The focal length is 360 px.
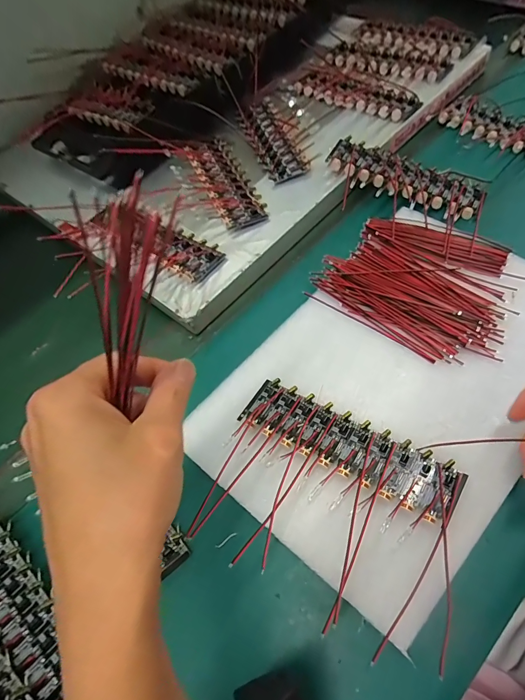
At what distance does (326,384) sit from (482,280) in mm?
168

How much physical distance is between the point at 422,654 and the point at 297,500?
11.8cm

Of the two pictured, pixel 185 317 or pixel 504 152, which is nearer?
pixel 185 317

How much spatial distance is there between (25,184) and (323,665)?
59.7cm

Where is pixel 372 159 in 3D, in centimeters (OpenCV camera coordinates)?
(12.2, -18.9, 41.5)

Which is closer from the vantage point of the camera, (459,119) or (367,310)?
(367,310)

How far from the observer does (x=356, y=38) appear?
0.574 m

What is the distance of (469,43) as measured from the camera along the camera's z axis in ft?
1.656

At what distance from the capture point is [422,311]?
0.295 m

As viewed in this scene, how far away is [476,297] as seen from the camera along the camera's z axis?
298 mm

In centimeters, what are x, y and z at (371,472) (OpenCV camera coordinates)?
(7.6, 8.6, 22.7)

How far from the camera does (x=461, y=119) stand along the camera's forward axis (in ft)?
1.453

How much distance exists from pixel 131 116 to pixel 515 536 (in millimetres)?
567

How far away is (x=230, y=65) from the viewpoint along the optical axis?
1.761ft

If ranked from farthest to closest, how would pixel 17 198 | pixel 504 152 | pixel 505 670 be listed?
pixel 17 198 → pixel 504 152 → pixel 505 670

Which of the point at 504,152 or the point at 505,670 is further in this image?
the point at 504,152

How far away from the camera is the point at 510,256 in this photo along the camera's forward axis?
0.313m

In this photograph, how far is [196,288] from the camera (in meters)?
0.363

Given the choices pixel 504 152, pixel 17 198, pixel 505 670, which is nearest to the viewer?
pixel 505 670

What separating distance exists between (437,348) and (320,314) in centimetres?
10.4

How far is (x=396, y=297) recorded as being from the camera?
0.308 meters

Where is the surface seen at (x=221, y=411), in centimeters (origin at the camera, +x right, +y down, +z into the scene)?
(-2.8, 5.3, 28.6)
